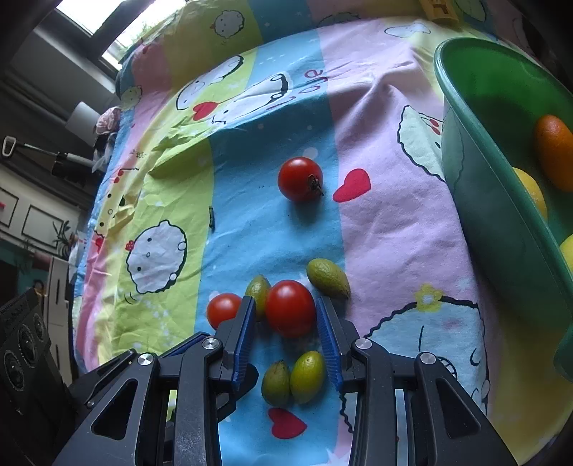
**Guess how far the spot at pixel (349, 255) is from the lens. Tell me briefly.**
About 128 mm from the camera.

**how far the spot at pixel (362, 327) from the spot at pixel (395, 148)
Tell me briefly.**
Roughly 109 mm.

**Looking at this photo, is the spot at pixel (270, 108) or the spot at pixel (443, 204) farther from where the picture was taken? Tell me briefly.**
Farther: the spot at pixel (270, 108)

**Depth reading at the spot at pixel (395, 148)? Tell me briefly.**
The spot at pixel (395, 148) sits about 116 mm away.

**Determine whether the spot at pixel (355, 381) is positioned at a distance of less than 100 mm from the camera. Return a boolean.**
True

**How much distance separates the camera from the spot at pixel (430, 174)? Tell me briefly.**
95 mm from the camera.

